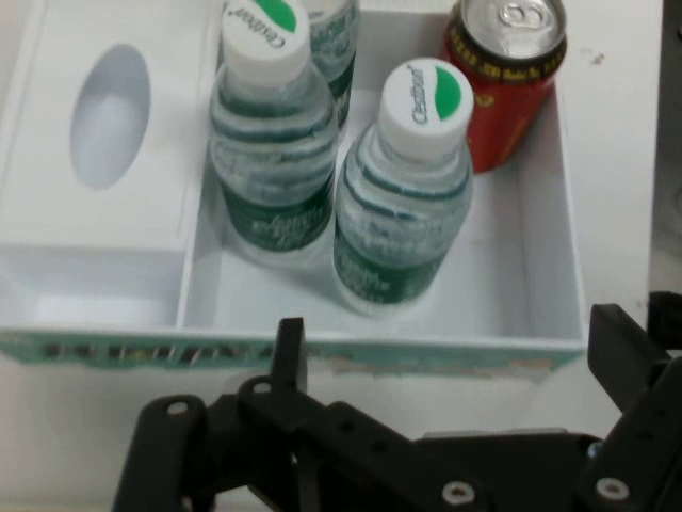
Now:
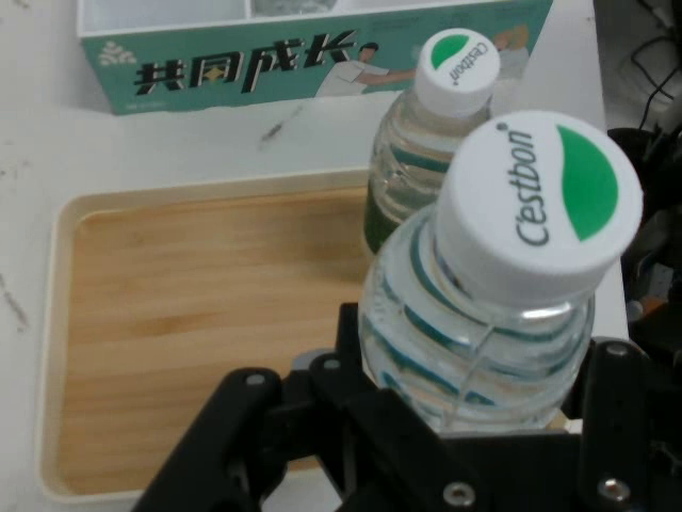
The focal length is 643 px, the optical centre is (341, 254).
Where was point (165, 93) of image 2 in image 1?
[79, 359]
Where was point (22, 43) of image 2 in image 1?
out of view
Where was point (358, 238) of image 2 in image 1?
out of view
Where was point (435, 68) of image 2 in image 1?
out of view
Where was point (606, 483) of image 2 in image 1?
on the gripper
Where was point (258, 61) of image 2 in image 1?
[196, 350]
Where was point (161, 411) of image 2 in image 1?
out of view
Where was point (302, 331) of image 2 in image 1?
out of view
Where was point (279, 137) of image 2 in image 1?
hidden
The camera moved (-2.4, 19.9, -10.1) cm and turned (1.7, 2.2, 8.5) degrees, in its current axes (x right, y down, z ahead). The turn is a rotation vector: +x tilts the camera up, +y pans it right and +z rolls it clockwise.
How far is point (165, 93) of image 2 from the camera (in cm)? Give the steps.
In image 1: (79, 359)
Lens distortion: small
With the camera's turn undone = (79, 359) rotated by (-1.7, -2.2, -8.5) degrees = (68, 421)
Disparity in y = 421 - 93 = 328 px
Pixels from centre = 421 - 254 = 167 px
Depth = (focal length · move down - pixels from centre · move ahead) / disparity = (643 · 19.9 - 167 · (-10.1)) / 328 = (12795.7 - (-1686.7)) / 328 = 14482.4 / 328 = 44.2 cm
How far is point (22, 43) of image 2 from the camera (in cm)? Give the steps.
In image 1: out of view, so can't triangulate
Depth ≈ 48.6 cm
